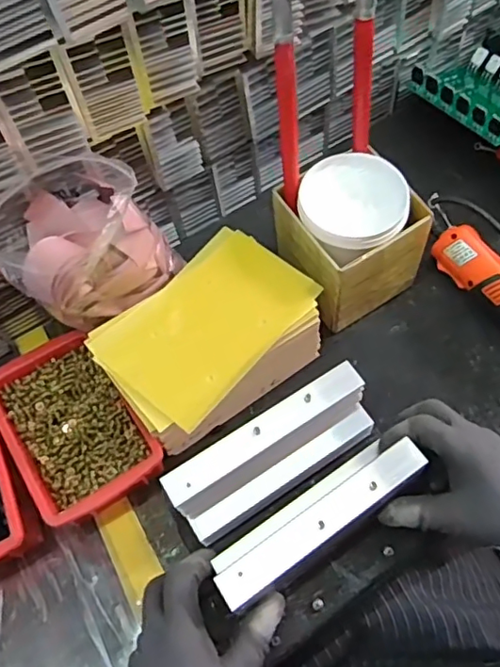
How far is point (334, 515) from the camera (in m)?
0.401
